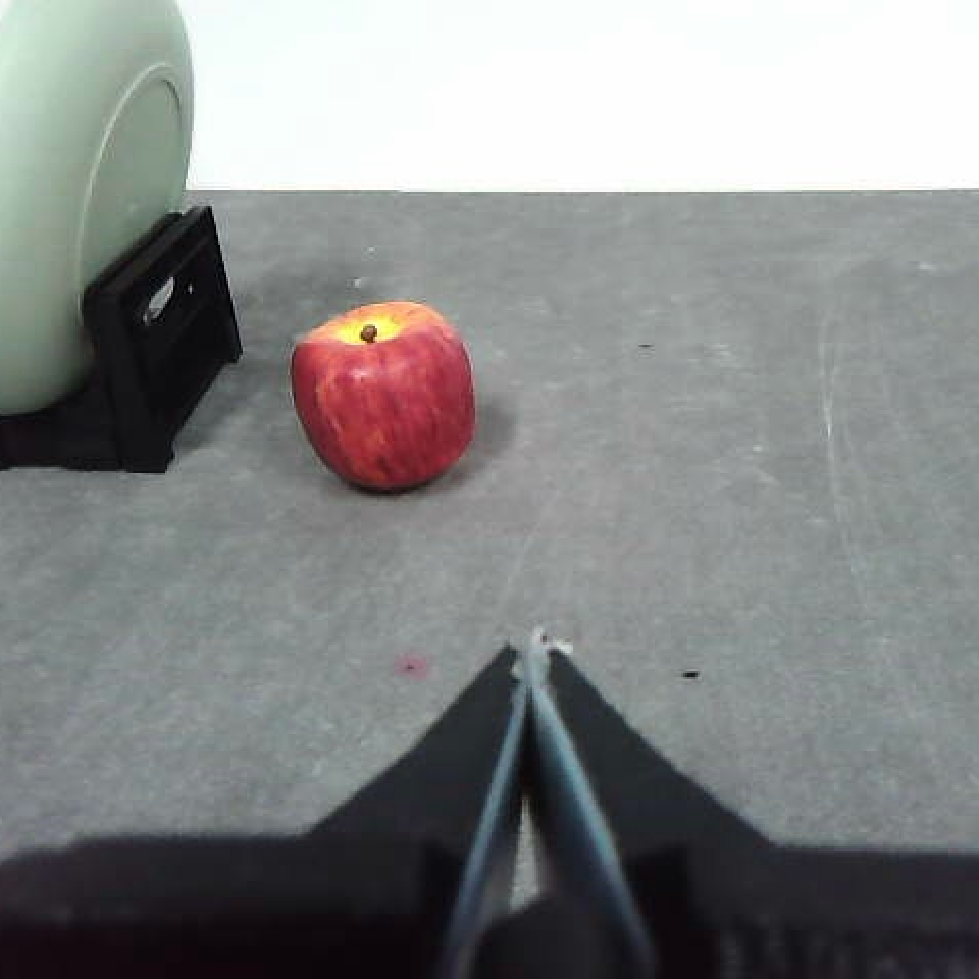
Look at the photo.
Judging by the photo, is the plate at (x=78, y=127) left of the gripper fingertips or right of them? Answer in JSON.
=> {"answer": "left"}
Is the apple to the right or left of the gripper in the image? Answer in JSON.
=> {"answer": "left"}
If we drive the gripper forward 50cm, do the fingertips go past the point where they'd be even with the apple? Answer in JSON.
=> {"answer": true}
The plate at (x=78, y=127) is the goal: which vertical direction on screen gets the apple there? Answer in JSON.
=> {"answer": "up"}
